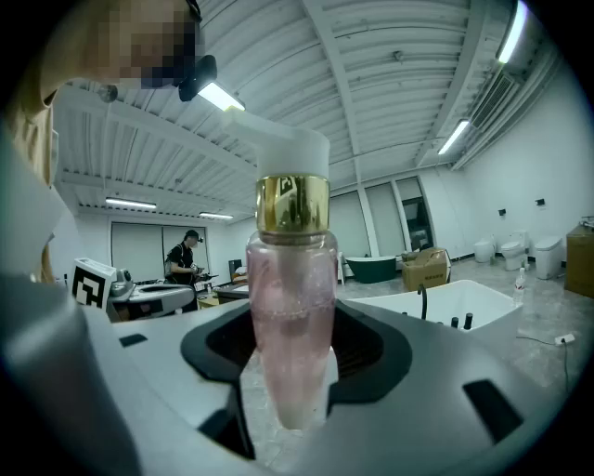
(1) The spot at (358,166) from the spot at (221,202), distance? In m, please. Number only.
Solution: 3.92
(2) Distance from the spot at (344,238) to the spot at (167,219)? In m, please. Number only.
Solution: 6.06
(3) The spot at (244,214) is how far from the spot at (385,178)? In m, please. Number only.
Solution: 5.19
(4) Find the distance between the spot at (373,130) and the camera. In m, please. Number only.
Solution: 1.89
